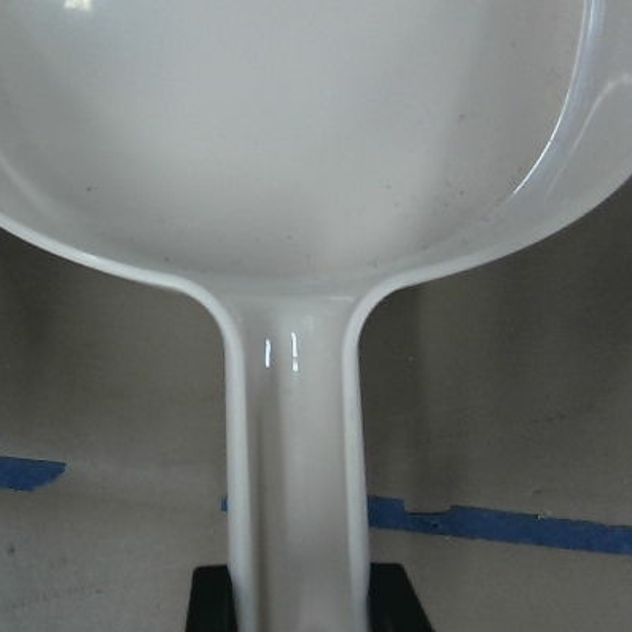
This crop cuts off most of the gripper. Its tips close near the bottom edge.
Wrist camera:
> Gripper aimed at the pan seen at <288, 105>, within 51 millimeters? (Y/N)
N
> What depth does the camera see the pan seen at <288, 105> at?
235 millimeters
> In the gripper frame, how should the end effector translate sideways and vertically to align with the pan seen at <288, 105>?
right by 3 millimeters and up by 124 millimeters
